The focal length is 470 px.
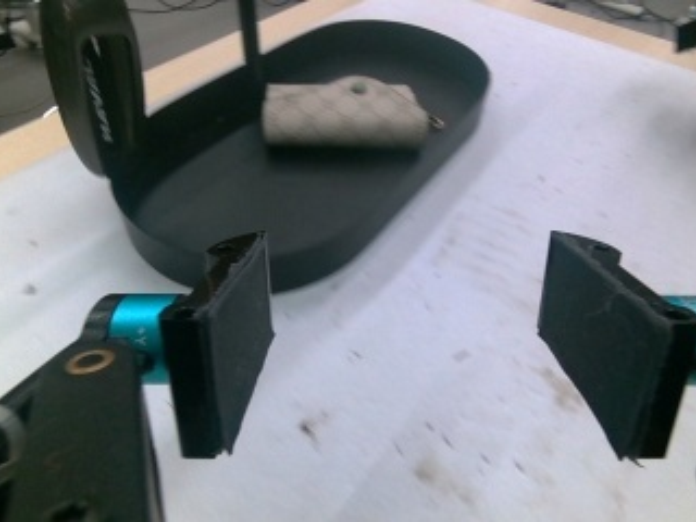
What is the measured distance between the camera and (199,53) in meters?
0.442

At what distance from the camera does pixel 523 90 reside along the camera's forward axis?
41.1cm

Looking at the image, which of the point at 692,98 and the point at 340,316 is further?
the point at 692,98

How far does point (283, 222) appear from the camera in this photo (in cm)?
27.8

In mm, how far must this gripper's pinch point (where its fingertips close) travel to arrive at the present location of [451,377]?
117

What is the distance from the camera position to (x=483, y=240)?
27.7cm

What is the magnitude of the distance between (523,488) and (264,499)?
101 millimetres

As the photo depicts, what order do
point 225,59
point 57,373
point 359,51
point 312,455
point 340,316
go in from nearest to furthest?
1. point 57,373
2. point 312,455
3. point 340,316
4. point 359,51
5. point 225,59

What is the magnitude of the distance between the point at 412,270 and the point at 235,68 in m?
0.185

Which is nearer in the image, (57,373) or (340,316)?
(57,373)

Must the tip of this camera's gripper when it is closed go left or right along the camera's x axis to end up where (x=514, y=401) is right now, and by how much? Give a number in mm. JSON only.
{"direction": "right", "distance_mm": 61}

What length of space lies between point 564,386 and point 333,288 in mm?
121

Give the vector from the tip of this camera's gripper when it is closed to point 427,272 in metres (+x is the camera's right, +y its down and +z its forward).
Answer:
(0.030, -0.001, 0.145)

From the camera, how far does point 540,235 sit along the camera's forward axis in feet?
0.928

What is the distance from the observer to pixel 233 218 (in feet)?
0.910

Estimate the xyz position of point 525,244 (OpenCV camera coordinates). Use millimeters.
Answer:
(106, -10, 277)

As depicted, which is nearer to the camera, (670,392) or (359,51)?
(670,392)

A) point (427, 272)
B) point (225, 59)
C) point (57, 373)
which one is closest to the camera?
point (57, 373)

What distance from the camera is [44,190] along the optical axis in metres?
0.286

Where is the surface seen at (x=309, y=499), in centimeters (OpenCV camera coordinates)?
(-1.4, 9.0, 17.9)

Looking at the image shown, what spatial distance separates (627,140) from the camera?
1.196 feet

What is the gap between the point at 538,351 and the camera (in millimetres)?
227

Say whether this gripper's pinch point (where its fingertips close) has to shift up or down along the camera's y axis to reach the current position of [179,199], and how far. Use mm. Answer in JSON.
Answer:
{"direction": "up", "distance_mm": 44}

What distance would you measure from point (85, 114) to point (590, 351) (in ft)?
0.753

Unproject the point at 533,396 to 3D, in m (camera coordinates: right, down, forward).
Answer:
(0.085, 0.062, 0.211)

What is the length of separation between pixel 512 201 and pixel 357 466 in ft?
0.648

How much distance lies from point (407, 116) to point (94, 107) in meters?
0.181
